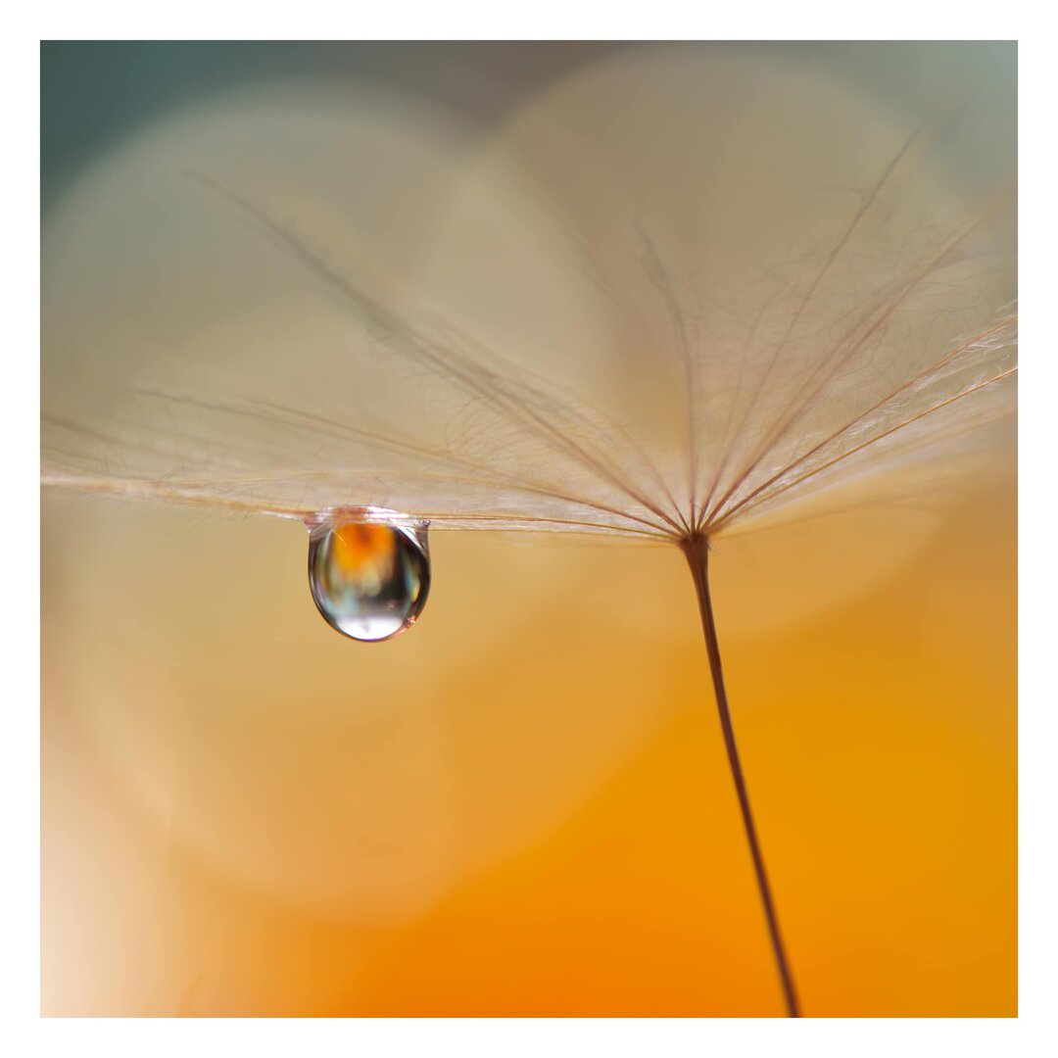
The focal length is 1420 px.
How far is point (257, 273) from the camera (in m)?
0.041
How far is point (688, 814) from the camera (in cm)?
3.9
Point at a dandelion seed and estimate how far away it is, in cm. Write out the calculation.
Pixel: (622, 419)
Opposite edges: (44, 441), (1007, 264)
Apparent size = √((1007 − 44)² + (441 − 264)²) = 979 px
True size ≈ 2.1 cm
Distance = focal length × true size / apparent size = 1420 × 2.1 / 979 = 3.0 cm
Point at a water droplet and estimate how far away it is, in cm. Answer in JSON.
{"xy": [368, 572], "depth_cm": 2.6}
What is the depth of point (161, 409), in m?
0.031
